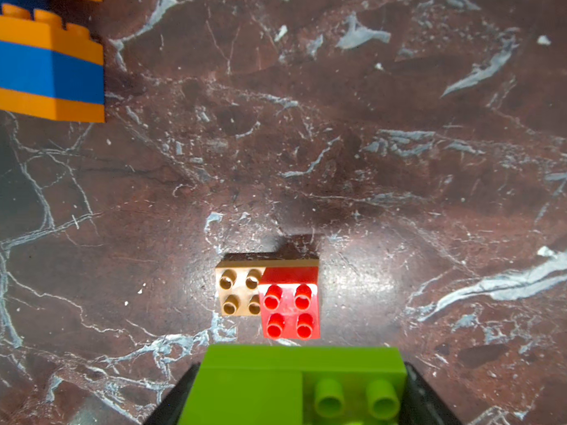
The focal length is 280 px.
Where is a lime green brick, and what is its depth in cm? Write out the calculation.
Pixel: (241, 405)
Edges: (185, 403), (302, 406)
Size in the image = √((302 - 185)² + (406 - 403)²) = 117 px
Real size ≈ 3.2 cm
Distance from the camera = focal length · real size / size in the image = 280 · 3.2 / 117 = 7.7 cm
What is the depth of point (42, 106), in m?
0.132
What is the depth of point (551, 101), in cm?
13.5
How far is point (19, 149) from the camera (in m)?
0.174
